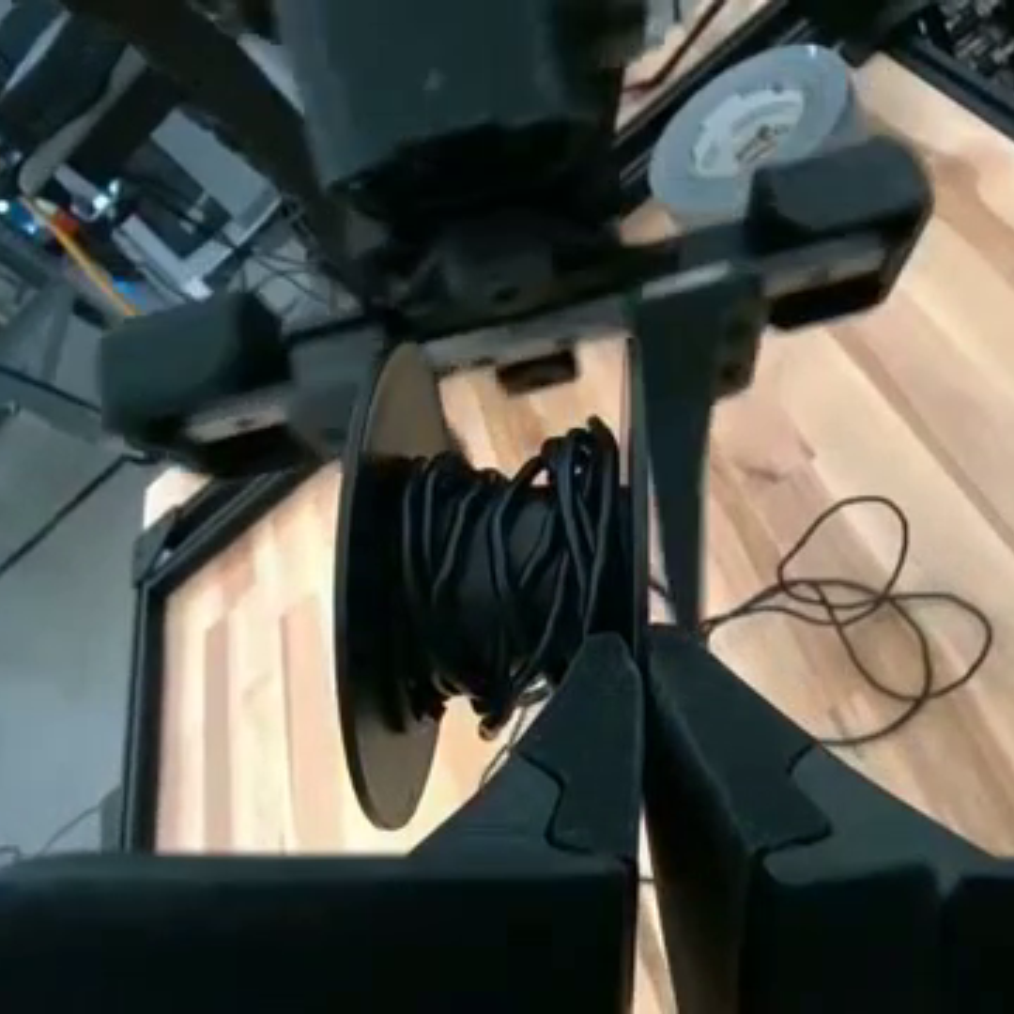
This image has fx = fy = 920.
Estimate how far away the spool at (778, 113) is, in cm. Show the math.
Real size ≈ 13.5 cm
Edge pixels: (655, 194), (848, 68)
Size in pixels = √((848 − 655)² + (194 − 68)²) = 230 px
Distance from the camera = focal length × real size ÷ size in pixels = 920 × 13.5 ÷ 230 = 54.0 cm
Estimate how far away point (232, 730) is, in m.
0.674
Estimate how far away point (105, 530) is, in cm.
284.9
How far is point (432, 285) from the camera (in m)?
0.200
